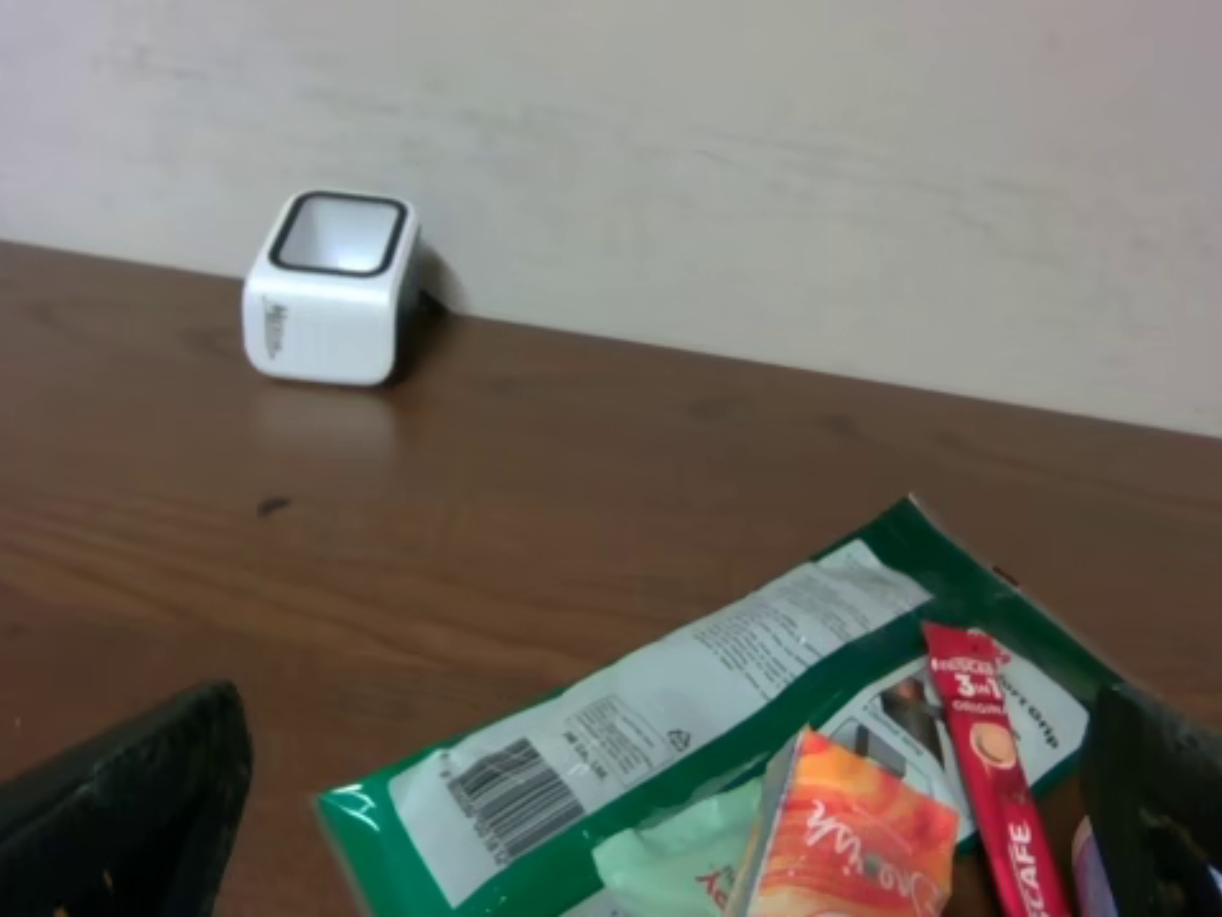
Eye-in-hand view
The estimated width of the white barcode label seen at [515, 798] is 2.8 centimeters.
